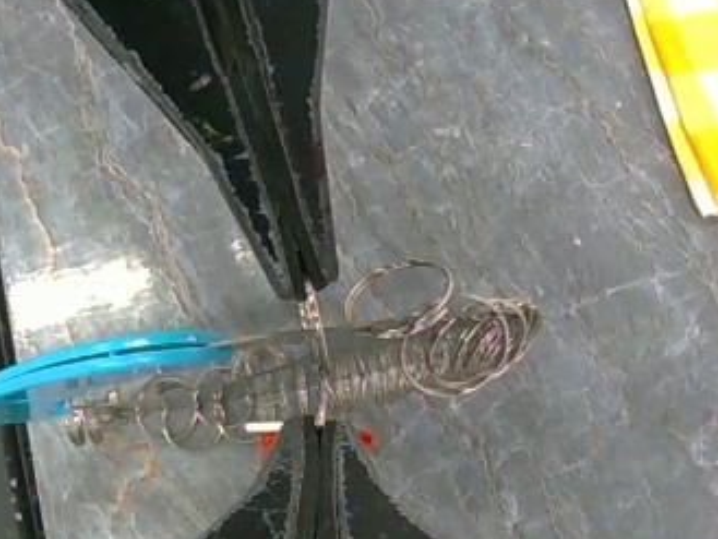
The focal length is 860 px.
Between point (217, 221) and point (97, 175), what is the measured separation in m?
0.049

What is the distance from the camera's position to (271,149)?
0.416 ft

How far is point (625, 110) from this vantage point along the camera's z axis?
35.6 cm

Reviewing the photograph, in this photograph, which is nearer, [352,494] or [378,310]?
[352,494]

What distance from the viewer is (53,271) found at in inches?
12.24

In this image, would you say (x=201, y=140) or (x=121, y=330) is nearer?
(x=201, y=140)

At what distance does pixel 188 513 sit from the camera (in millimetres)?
295

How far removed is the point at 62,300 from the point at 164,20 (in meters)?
0.224

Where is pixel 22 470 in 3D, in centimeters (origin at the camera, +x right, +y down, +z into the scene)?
(-11.8, 7.1, 29.1)

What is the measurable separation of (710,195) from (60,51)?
0.262m

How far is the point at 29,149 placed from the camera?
321mm

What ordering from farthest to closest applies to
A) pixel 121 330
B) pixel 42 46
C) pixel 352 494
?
pixel 42 46
pixel 121 330
pixel 352 494

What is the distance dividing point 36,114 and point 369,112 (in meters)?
0.129

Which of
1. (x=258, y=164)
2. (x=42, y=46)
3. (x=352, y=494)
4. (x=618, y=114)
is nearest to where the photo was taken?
(x=352, y=494)

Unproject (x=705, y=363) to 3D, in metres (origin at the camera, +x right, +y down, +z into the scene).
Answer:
(0.135, 0.037, 0.333)

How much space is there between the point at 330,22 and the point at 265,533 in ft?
0.941

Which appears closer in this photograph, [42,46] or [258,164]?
[258,164]

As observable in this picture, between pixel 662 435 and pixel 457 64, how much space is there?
16.7 cm

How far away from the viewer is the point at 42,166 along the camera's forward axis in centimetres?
32.0

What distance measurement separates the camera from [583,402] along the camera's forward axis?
1.059ft

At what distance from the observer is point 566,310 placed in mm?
331

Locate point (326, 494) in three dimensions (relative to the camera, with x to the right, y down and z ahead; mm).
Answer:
(-4, 29, 107)

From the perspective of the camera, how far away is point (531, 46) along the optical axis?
358 millimetres
